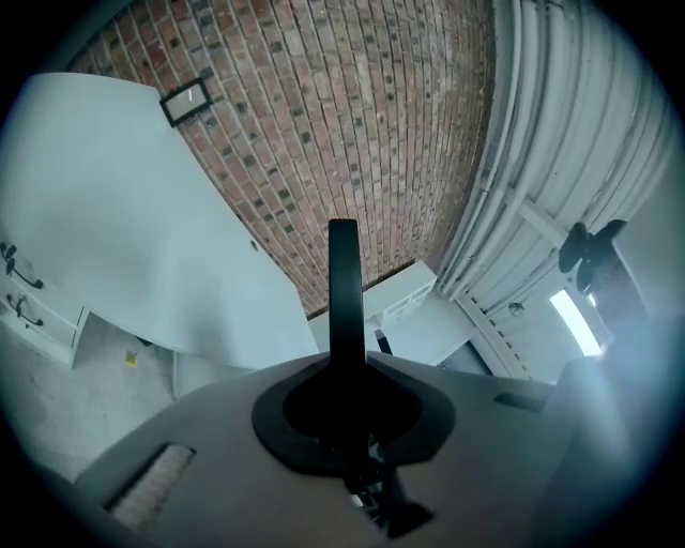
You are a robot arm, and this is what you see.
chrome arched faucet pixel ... no chrome arched faucet in view
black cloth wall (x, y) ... not in view
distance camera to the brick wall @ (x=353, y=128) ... 18.4 in
